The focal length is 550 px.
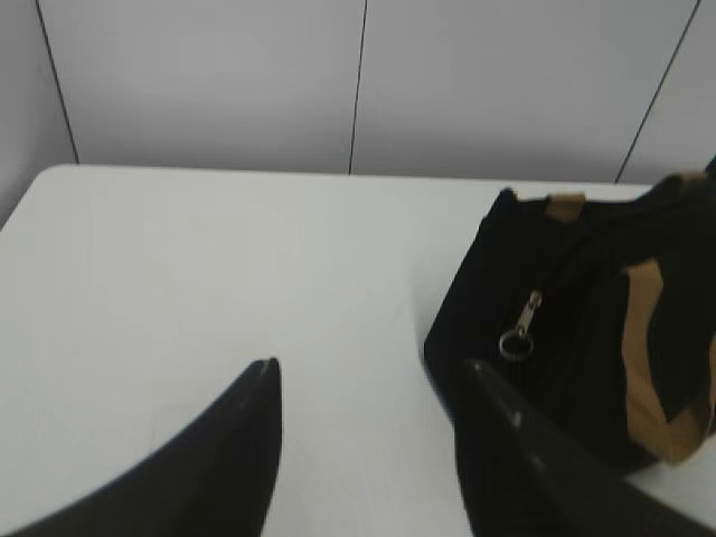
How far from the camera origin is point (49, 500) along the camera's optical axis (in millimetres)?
366

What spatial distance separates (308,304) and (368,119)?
0.28m

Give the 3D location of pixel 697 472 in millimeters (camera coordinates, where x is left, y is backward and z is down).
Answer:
(-259, -425, 169)

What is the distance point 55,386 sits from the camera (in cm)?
43.6

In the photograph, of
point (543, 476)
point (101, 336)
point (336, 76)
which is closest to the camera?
point (543, 476)

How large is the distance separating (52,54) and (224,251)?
323 mm

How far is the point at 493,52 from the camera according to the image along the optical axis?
2.101 ft

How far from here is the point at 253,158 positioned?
0.73 metres

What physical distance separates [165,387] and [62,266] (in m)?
0.20

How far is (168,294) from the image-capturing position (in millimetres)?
525

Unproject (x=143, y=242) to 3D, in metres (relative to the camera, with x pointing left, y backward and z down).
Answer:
(0.230, -0.584, -0.011)

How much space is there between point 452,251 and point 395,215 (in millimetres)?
88

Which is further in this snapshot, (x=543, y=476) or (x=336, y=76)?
(x=336, y=76)

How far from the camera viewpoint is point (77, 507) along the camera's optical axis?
6.7cm

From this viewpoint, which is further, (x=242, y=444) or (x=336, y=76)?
(x=336, y=76)

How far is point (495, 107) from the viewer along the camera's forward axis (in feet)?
2.24

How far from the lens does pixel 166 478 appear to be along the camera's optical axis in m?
0.07

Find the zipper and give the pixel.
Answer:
(519, 333)
